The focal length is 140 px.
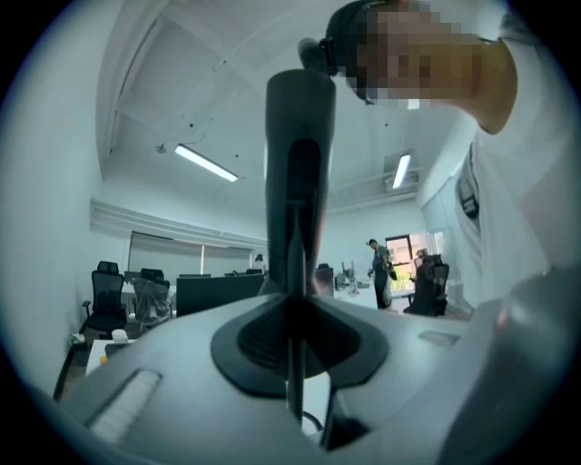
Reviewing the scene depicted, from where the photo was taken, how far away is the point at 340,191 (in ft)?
14.59

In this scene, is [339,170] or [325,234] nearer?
[339,170]

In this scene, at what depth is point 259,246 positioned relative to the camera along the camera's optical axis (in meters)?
4.99

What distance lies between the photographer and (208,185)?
3.42 meters

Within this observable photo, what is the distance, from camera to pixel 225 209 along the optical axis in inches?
154.78

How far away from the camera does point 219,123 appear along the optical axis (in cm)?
183.6

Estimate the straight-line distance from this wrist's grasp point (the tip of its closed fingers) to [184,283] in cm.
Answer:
65.1

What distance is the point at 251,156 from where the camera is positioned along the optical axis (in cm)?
270.8

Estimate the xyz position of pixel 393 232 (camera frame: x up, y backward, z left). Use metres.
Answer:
(-0.010, -3.767, -3.176)

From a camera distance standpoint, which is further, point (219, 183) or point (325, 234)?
point (325, 234)

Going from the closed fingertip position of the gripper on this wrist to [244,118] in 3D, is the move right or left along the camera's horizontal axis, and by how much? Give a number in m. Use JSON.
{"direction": "left", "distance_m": 0.822}

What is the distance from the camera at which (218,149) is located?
2.36m

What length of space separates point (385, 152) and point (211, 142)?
3.97 m

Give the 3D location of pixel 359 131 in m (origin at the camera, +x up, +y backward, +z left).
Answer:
(2.059, -2.276, -1.352)

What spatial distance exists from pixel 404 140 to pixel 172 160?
17.421 ft

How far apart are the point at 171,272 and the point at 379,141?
563.4 centimetres

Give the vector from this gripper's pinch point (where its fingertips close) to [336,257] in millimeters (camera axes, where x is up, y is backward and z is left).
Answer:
(-813, -4333, -1451)

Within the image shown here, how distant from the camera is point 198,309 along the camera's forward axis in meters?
0.54

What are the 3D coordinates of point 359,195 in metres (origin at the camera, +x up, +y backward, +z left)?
(1.202, -4.229, -2.234)

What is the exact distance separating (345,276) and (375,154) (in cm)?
309.4

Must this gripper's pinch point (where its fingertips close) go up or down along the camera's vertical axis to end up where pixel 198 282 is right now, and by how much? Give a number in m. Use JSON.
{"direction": "down", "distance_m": 0.192}

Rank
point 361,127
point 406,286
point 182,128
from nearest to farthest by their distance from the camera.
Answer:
point 182,128 < point 361,127 < point 406,286

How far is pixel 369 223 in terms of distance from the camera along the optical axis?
4155 millimetres

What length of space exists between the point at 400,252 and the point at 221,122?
5540mm

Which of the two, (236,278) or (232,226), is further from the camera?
(232,226)

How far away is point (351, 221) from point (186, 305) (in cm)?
470.9

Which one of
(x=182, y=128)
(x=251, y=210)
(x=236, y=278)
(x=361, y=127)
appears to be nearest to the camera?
(x=236, y=278)
